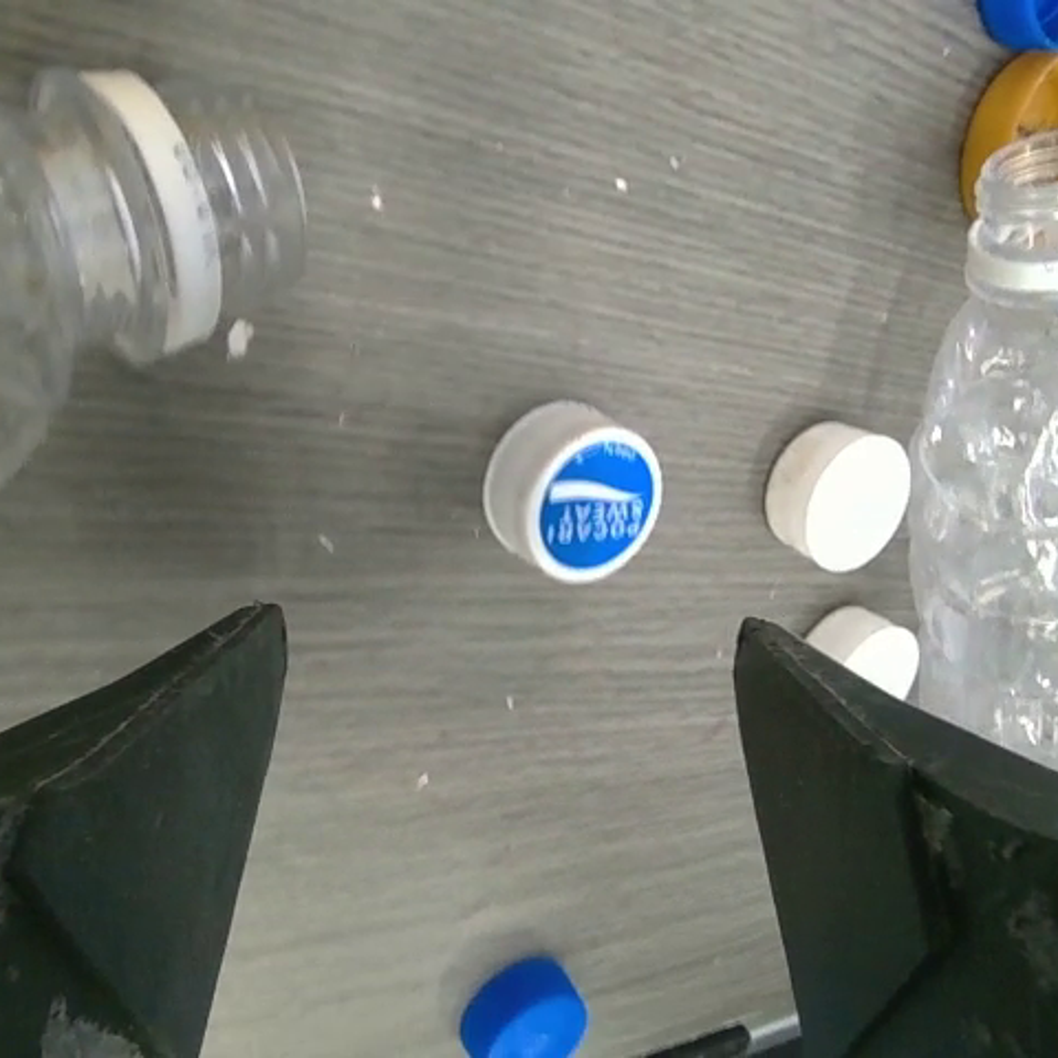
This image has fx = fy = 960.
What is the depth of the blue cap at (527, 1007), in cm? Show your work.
Physical size ≈ 2.8 cm
Edge pixels: (468, 1007), (585, 1007)
Size in the image = 585 - 468 = 117 px
Depth = focal length * physical size / size in the image = 960 * 2.8 / 117 = 23.0 cm
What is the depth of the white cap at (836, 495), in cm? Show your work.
Physical size ≈ 2.9 cm
Edge pixels: (807, 554), (868, 432)
Size in the image = sqrt((868 - 807)^2 + (554 - 432)^2) = 136 px
Depth = focal length * physical size / size in the image = 960 * 2.9 / 136 = 20.5 cm
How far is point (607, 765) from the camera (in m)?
0.22
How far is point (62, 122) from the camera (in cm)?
9.7
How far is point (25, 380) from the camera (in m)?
0.10
